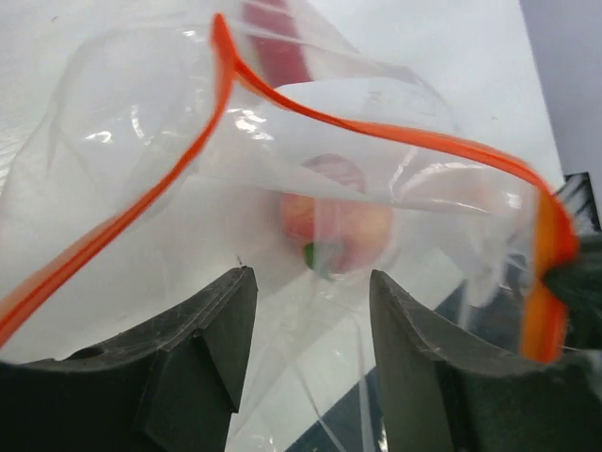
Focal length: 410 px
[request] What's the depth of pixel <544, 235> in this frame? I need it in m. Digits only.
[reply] 0.111
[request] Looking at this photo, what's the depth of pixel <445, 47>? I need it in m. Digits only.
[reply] 0.396
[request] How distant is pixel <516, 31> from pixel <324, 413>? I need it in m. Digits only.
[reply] 0.470
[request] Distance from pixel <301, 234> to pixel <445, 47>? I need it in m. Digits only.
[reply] 0.252
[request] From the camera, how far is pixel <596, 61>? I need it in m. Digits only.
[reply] 0.483
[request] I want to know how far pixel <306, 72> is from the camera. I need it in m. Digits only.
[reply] 0.306
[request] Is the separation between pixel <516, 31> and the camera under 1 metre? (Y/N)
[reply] Y
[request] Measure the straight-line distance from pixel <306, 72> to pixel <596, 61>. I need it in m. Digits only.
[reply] 0.413
